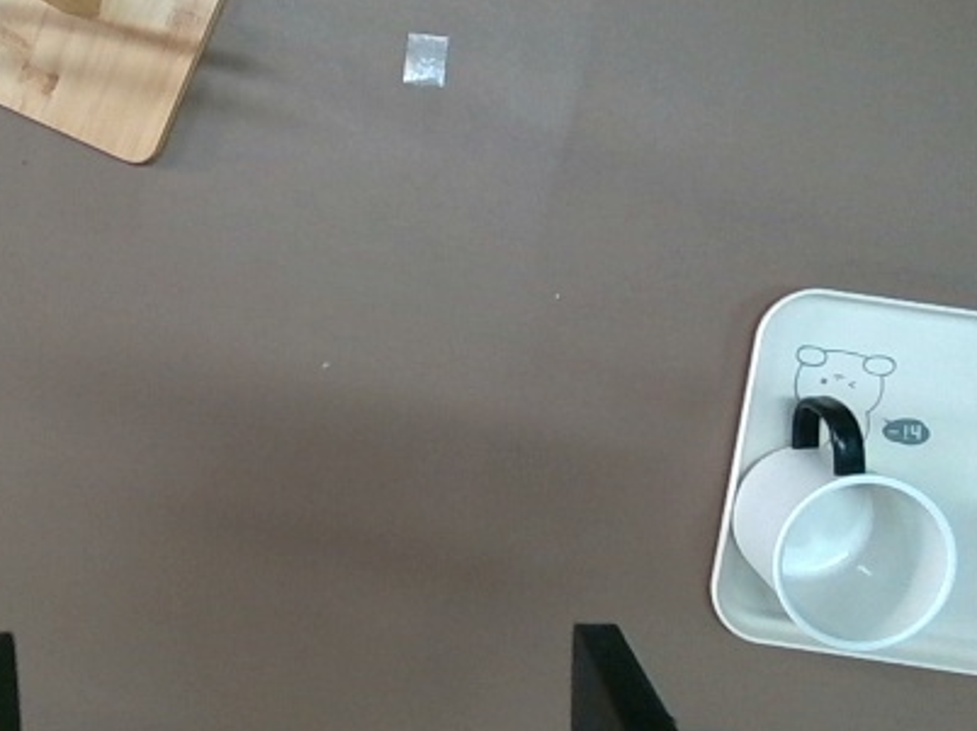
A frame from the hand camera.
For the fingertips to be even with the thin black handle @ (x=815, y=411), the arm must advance 14 inches.
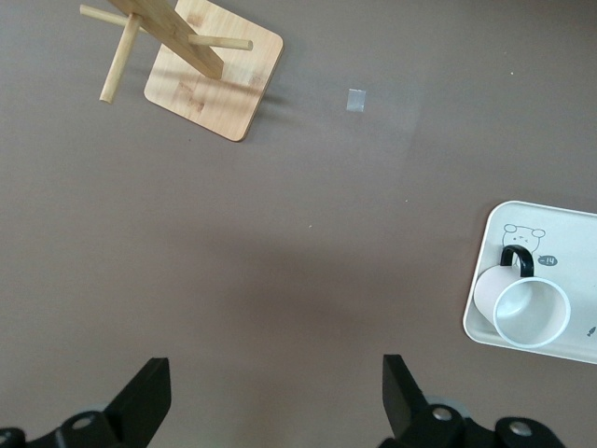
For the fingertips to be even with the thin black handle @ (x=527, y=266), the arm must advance 12 inches.
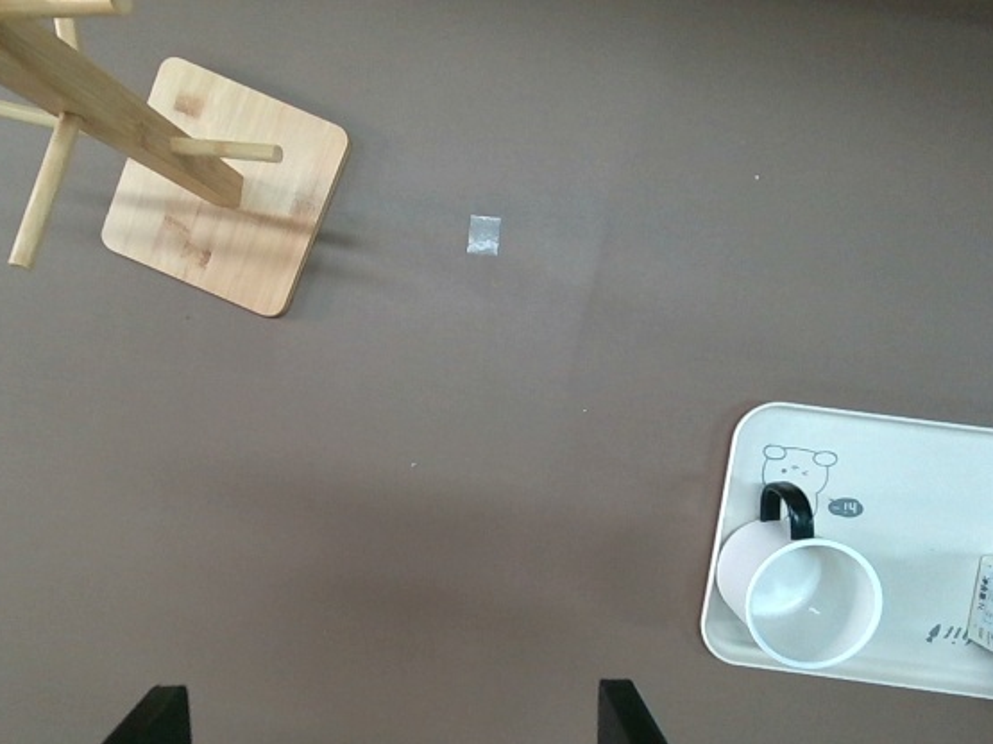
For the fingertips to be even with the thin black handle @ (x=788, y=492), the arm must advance 13 inches.
